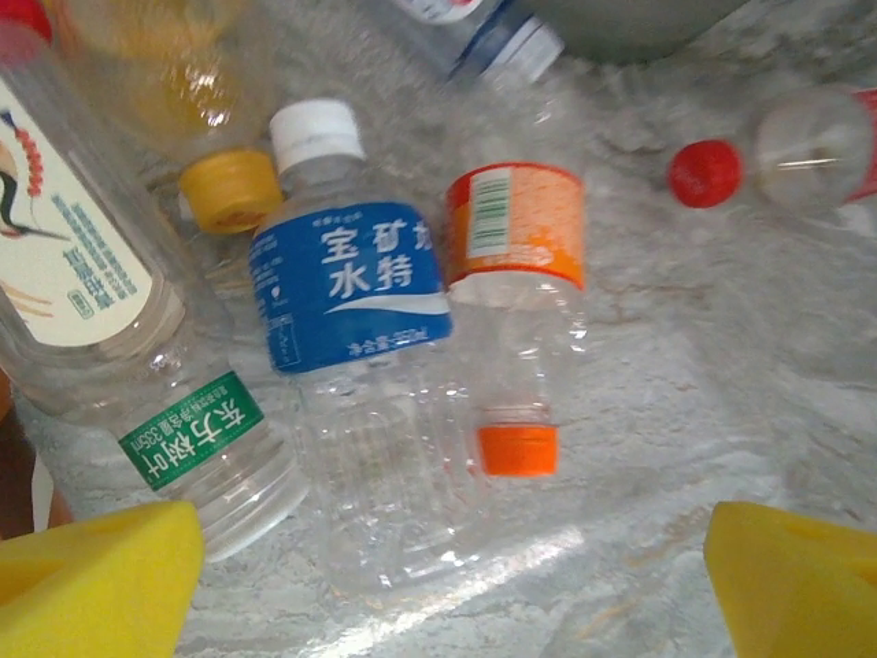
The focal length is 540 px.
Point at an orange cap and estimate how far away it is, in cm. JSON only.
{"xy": [518, 451], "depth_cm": 19.0}
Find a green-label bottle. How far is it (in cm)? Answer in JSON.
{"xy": [192, 425], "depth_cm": 15.6}
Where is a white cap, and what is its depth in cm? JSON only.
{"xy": [317, 133], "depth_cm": 17.9}
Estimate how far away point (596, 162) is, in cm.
26.9
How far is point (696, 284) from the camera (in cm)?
28.1
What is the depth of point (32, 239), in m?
0.139
